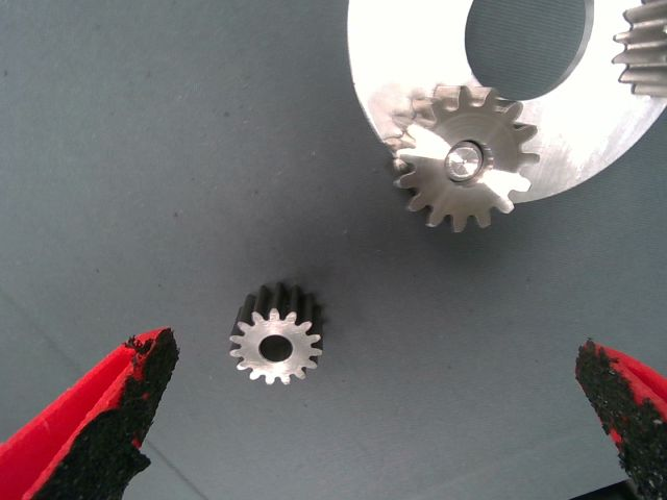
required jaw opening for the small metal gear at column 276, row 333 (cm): 4.0
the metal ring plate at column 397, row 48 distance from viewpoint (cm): 15.2
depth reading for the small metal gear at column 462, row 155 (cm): 15.4
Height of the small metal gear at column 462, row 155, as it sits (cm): 2.9
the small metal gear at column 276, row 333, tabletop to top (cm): 2.2
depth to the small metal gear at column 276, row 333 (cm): 18.3
